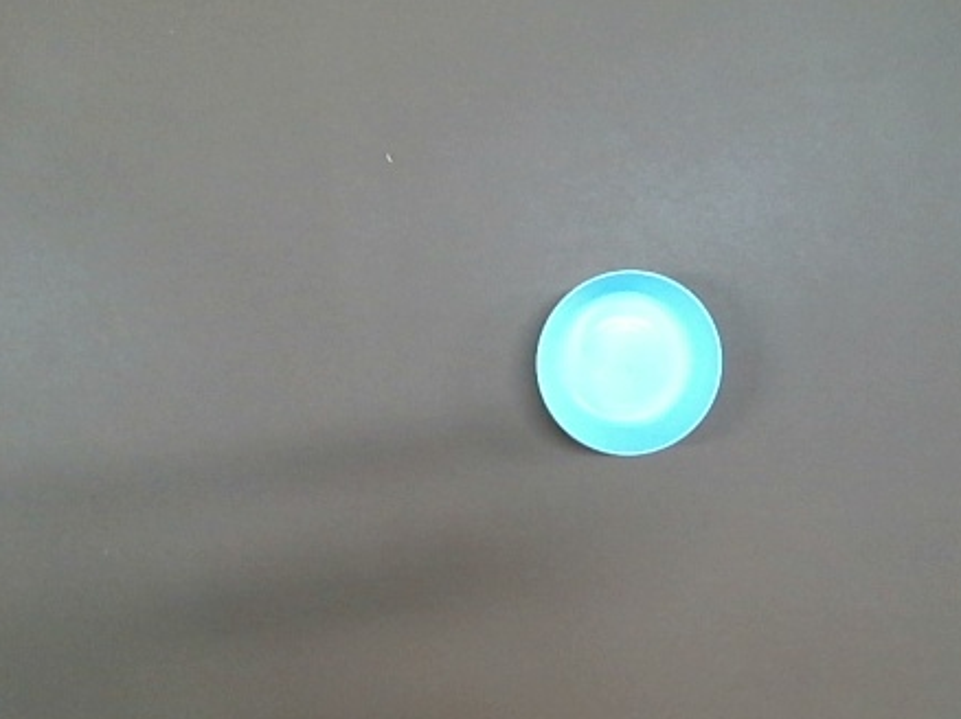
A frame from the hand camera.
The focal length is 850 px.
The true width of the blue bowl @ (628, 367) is twelve centimetres.
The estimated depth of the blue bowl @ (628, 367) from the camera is fifty-eight centimetres.
